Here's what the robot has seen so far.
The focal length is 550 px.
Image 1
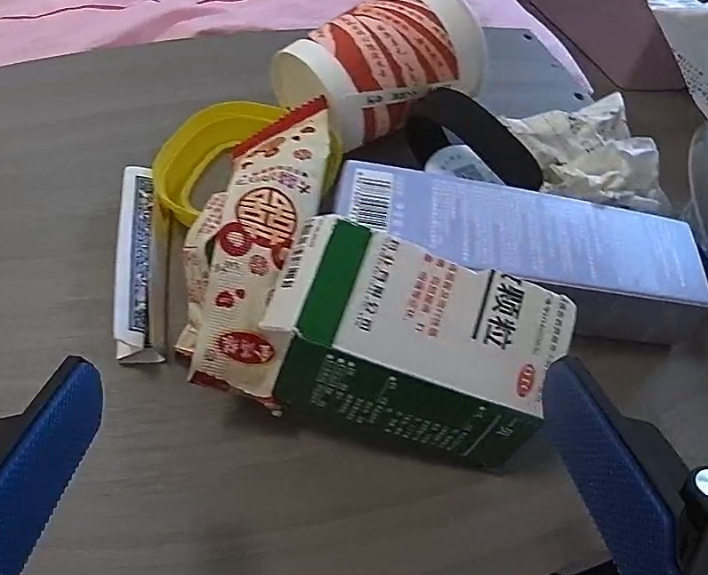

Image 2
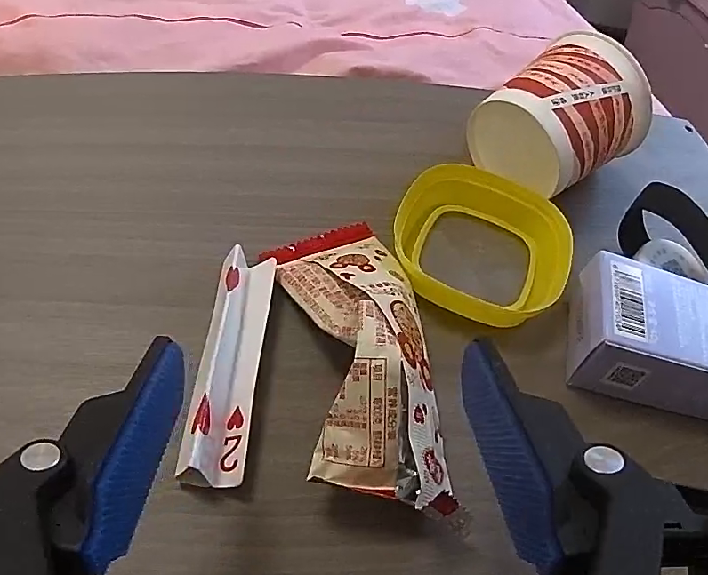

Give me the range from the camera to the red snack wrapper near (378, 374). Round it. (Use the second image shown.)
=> 15 cm
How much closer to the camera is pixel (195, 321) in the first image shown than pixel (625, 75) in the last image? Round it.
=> 5 cm
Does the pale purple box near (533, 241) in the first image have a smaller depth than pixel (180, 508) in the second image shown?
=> no
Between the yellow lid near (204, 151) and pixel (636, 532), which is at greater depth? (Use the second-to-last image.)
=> the yellow lid near (204, 151)
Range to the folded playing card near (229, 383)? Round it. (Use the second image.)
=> 17 cm
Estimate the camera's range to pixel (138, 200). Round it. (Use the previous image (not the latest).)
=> 20 cm
